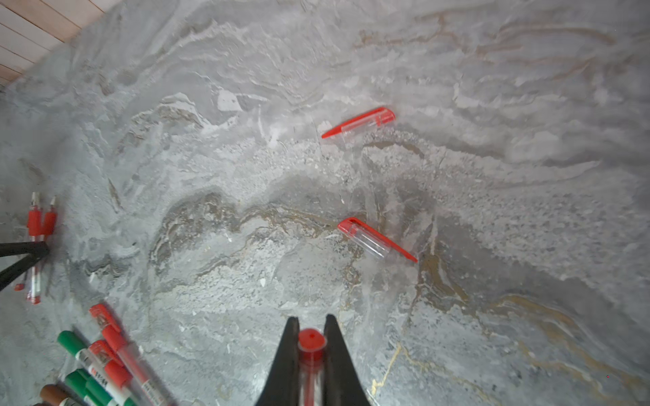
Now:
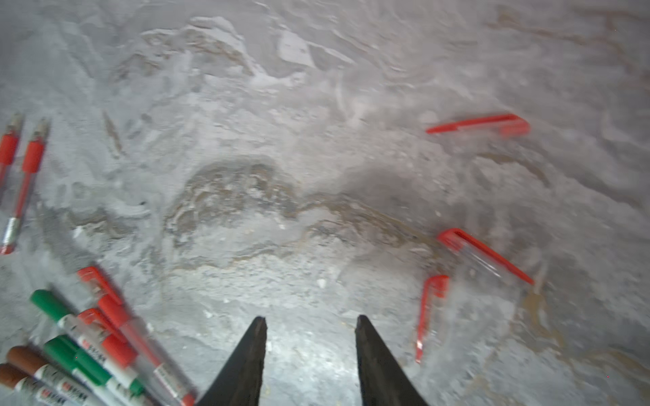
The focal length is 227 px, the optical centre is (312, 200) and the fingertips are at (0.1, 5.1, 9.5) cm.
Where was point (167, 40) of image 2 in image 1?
[147, 118]
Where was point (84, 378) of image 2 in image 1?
[92, 403]
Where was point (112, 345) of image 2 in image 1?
[112, 369]
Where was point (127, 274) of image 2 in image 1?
[124, 305]
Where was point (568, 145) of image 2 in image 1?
[432, 120]
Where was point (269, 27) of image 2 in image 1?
[210, 90]
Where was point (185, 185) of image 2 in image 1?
[162, 222]
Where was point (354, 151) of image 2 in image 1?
[275, 166]
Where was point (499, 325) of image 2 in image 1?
[408, 290]
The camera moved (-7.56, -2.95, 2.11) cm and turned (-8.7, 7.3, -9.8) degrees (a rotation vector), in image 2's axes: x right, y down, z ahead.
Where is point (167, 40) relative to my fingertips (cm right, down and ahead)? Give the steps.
In image 1: (147, 118)
Lens distortion: small
Without the rotation = (147, 118) rotated by (8.7, -7.3, 9.8) degrees = (104, 28)
Parallax in x = 104 − 167 = -63 px
Pixels from centre = 104 − 312 = -208 px
Depth = (focal length × move right − pixels from centre × move ahead) ÷ parallax = (227 × (-7.56) − (-208) × 2.11) ÷ (-63) = (-1716.12 − (-438.88)) ÷ (-63) = -1277.24 ÷ (-63) = 20.3 cm
Right of the camera ≈ -13.0 cm
Down from the camera ≈ -13.4 cm
Offset = (right, down, depth) − fingertips = (-13.0, -13.4, 20.3) − (0.1, 5.1, 9.5) = (-13.1, -18.5, 10.8) cm
Is that point where the fingertips would close? no
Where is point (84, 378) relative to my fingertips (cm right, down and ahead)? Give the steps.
In image 1: (92, 403)
Lens distortion: small
Without the rotation = (92, 403) rotated by (8.7, -7.3, 9.8) degrees = (27, 330)
Parallax in x = 27 − 84 = -57 px
Pixels from centre = 27 − 312 = -285 px
Depth = (focal length × move right − pixels from centre × move ahead) ÷ parallax = (227 × (-7.56) − (-285) × 2.11) ÷ (-57) = (-1716.12 − (-601.35)) ÷ (-57) = -1114.77 ÷ (-57) = 19.6 cm
Right of the camera ≈ -19.7 cm
Down from the camera ≈ 14.5 cm
Offset = (right, down, depth) − fingertips = (-19.7, 14.5, 19.6) − (0.1, 5.1, 9.5) = (-19.8, 9.4, 10.1) cm
Is that point where the fingertips would close? no
